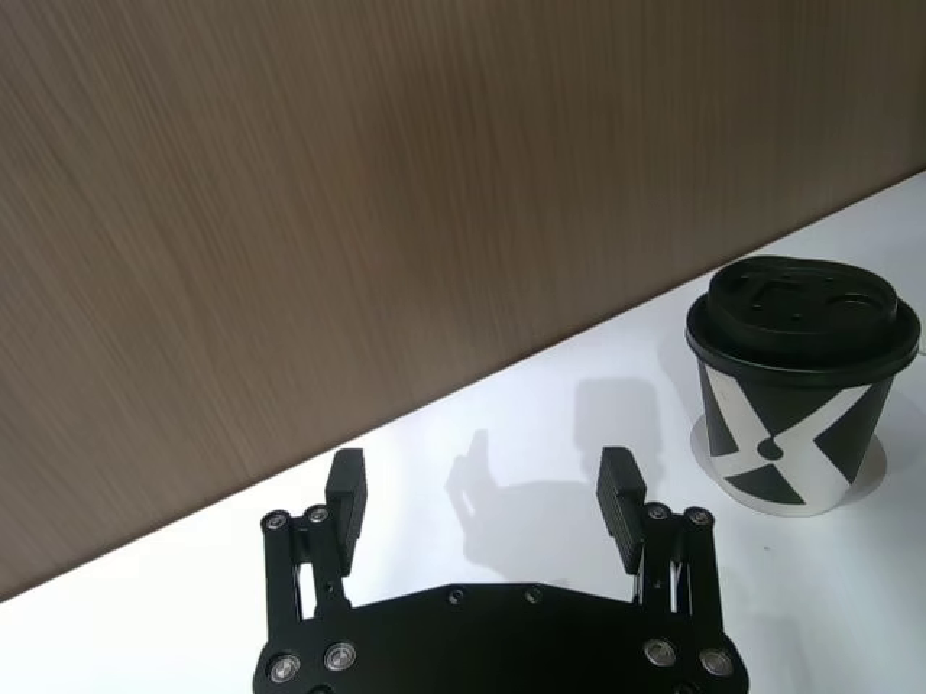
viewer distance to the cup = 21.5 cm
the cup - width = 8.7 cm
